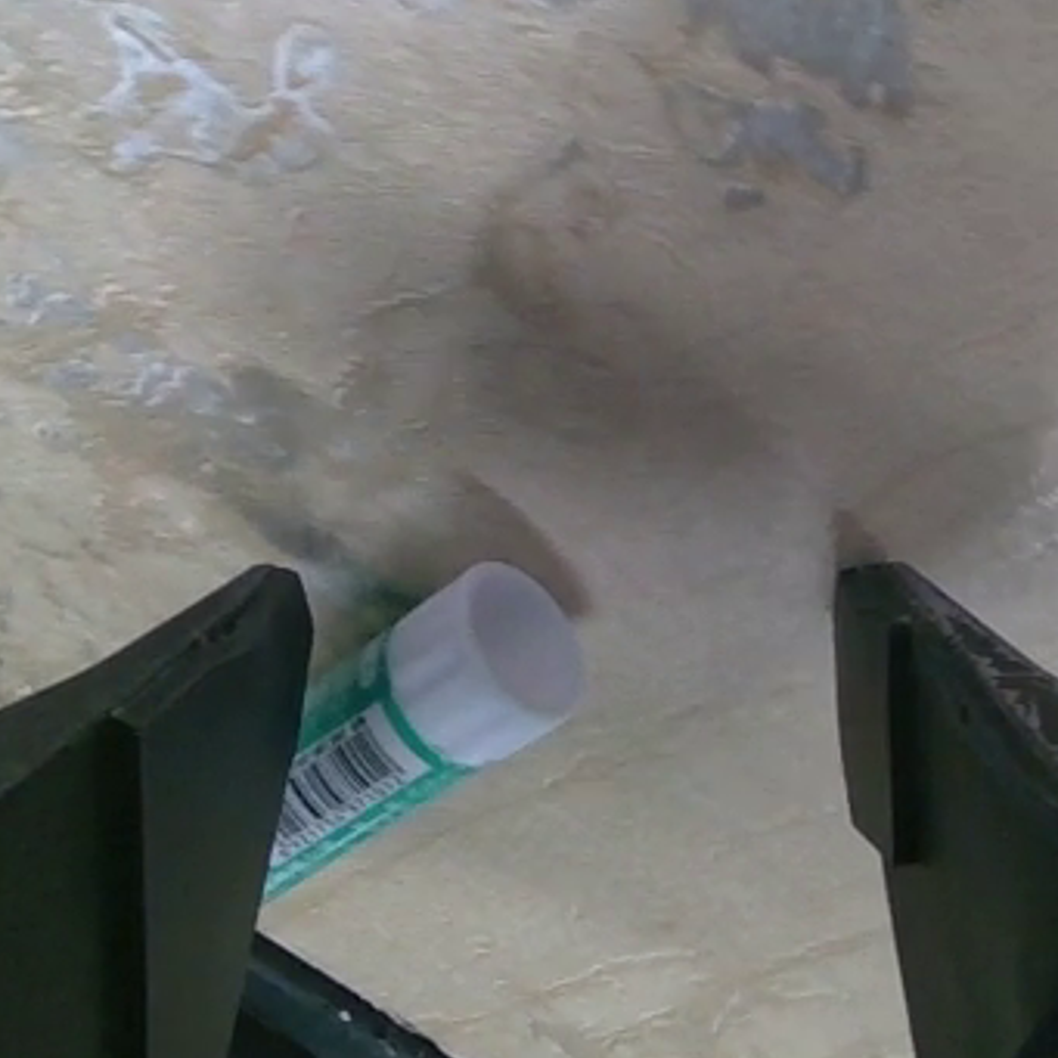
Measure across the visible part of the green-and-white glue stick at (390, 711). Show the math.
Real span ≈ 1.8 cm
Opposite edges: (357, 655), (440, 793)
Span in the image = sqrt((440 - 357)^2 + (793 - 655)^2) = 161 px
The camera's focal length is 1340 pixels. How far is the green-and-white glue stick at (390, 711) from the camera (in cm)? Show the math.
Distance from the camera = focal length * real span / span in the image = 1340 * 1.8 / 161 = 15.0 cm
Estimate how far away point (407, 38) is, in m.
0.126
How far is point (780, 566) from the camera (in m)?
0.151
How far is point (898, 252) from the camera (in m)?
0.131
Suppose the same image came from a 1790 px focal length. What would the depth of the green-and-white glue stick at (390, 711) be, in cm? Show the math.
Distance from the camera = focal length * real span / span in the image = 1790 * 1.8 / 161 = 20.0 cm
